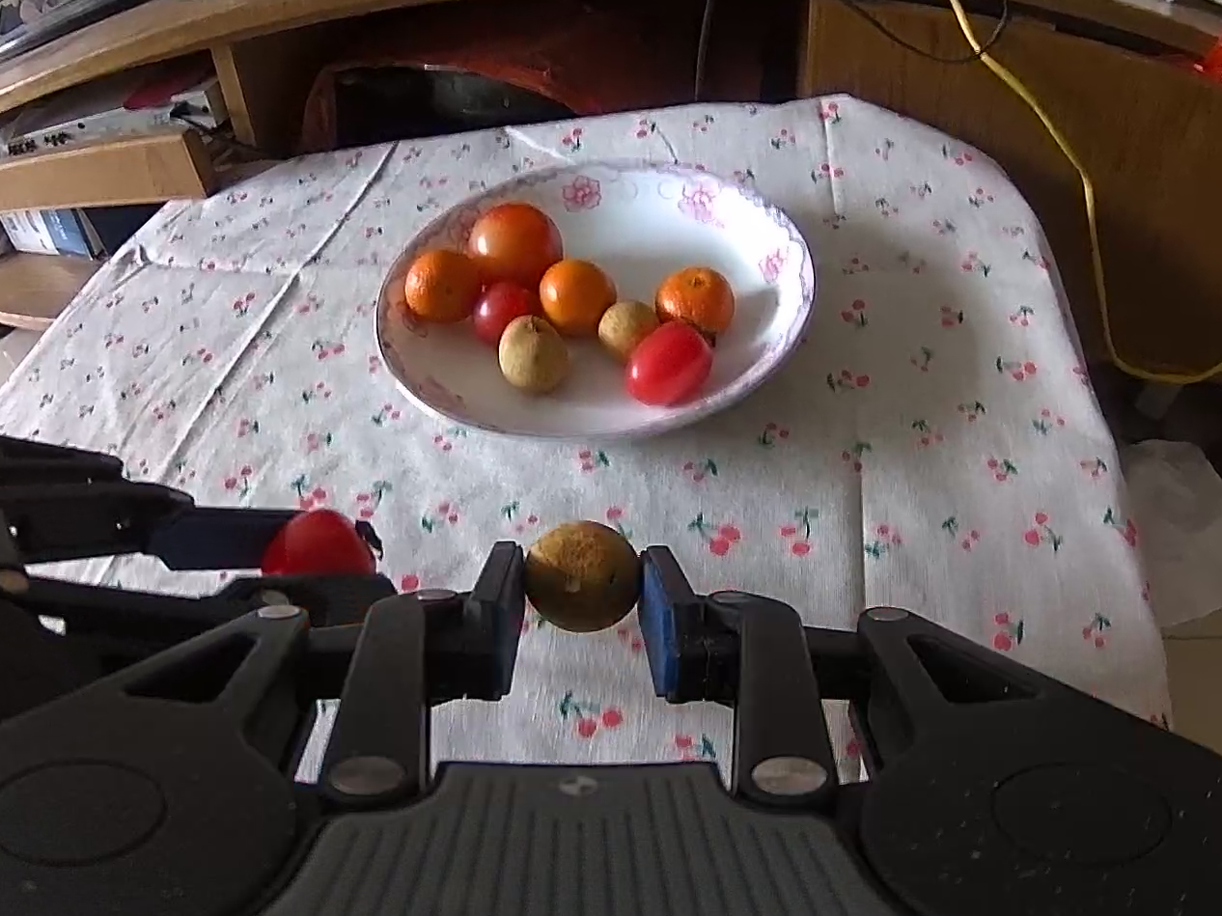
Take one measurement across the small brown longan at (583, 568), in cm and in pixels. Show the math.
True size ≈ 2.2 cm
Edge pixels: (583, 521), (583, 633)
Apparent size = 633 - 521 = 112 px
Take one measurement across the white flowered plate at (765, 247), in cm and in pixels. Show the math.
True size ≈ 17.7 cm
Edge pixels: (377, 302), (814, 302)
Apparent size = 814 - 377 = 437 px
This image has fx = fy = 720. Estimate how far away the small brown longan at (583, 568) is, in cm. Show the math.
Depth = focal length · true size / apparent size = 720 · 2.2 / 112 = 14.1 cm
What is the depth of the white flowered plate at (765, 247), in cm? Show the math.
Depth = focal length · true size / apparent size = 720 · 17.7 / 437 = 29.2 cm
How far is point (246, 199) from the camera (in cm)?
45.6
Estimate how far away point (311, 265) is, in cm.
37.8
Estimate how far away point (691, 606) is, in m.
0.10
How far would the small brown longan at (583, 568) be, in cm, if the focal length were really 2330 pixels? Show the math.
Depth = focal length · true size / apparent size = 2330 · 2.2 / 112 = 45.8 cm
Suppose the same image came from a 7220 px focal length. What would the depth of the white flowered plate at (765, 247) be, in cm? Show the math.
Depth = focal length · true size / apparent size = 7220 · 17.7 / 437 = 292.4 cm
